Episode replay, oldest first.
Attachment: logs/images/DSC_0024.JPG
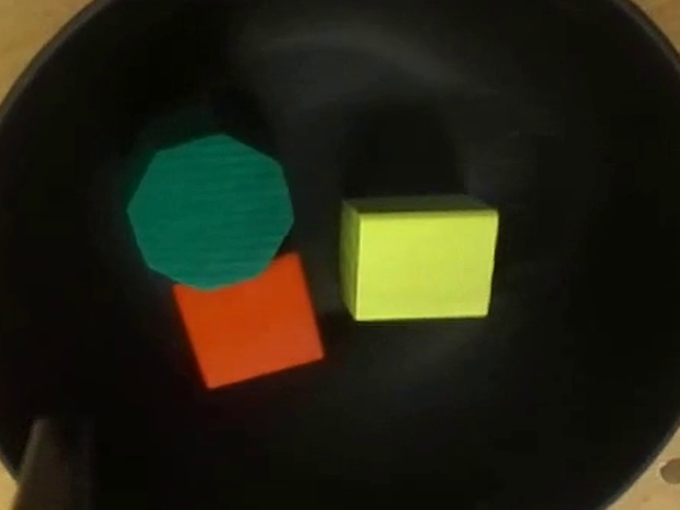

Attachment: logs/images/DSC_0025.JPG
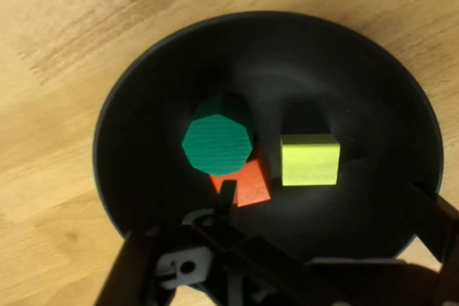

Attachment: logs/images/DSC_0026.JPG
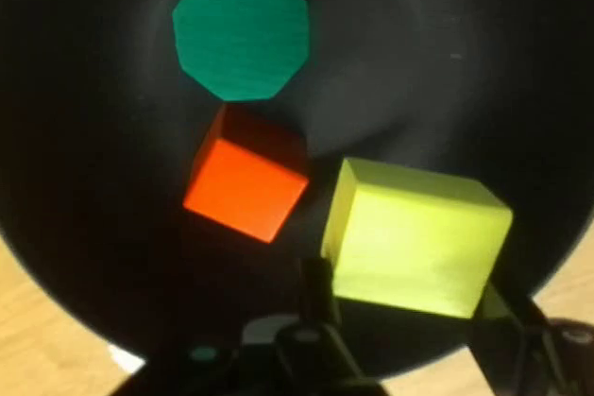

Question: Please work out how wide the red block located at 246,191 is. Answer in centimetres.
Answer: roughly 3.5 cm

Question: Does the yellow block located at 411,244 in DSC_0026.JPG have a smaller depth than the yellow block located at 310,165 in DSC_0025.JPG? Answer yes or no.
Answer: yes

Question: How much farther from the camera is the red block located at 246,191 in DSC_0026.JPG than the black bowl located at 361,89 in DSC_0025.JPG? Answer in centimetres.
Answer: 4.3 cm

